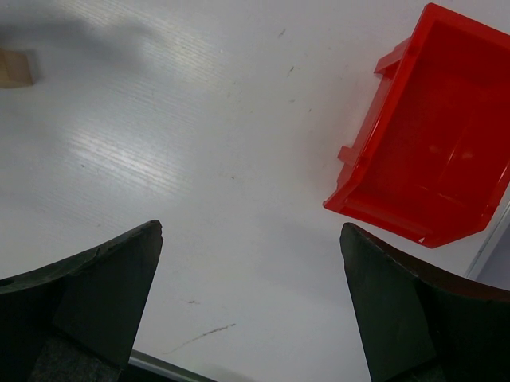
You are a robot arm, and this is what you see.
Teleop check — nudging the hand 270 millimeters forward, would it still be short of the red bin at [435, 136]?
no
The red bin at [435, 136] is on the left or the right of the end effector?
Right.
